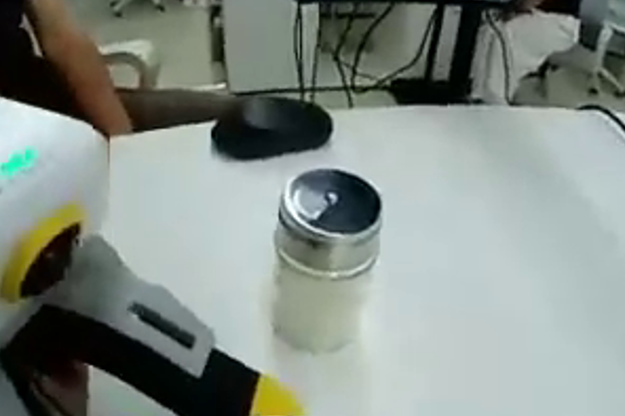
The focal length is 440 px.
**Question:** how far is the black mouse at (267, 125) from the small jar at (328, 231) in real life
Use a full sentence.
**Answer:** Measured point to point, the small jar at (328, 231) and the black mouse at (267, 125) are 20.7cm apart.

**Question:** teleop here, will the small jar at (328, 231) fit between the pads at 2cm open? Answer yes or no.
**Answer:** no

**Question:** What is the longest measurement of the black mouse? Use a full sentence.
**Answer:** Judging from the image, the black mouse is about 9.9cm long.

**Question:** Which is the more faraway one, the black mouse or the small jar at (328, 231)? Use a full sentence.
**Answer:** Of the pair the black mouse and the small jar at (328, 231), the one farther out is the black mouse.

